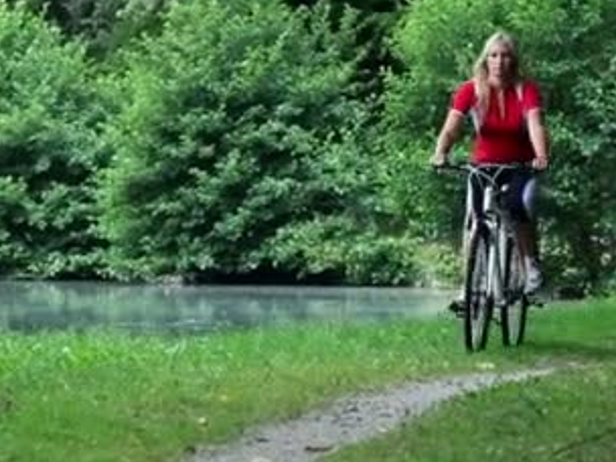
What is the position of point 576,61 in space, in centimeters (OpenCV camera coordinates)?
(441, -278, 3422)

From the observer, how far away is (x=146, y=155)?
1878 inches

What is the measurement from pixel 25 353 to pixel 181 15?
34.0 meters

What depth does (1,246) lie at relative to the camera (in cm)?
5195

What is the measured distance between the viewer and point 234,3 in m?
49.4

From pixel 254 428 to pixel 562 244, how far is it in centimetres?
2340

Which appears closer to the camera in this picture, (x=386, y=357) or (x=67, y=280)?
(x=386, y=357)

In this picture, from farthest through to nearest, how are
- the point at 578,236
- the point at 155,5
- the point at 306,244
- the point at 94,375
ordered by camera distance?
the point at 155,5 > the point at 306,244 > the point at 578,236 > the point at 94,375

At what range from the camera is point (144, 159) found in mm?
47719

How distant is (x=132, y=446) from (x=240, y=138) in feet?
126

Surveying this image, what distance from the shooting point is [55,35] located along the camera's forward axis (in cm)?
5619

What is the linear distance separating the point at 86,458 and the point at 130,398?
2.18 meters

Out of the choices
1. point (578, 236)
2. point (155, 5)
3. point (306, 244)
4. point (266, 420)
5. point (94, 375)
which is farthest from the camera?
point (155, 5)

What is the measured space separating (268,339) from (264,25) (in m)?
32.7

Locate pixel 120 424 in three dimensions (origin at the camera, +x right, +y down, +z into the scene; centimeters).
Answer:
(-89, 92, 976)

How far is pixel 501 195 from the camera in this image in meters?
13.6

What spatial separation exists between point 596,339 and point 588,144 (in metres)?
18.0

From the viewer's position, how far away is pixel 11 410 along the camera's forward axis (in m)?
10.2

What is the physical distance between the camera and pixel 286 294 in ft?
136

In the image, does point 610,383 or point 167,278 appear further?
point 167,278

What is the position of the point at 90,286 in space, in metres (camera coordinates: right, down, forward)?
(-4.97, 1.27, 47.01)

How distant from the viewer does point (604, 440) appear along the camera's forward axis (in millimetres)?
8556

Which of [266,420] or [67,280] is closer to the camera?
[266,420]
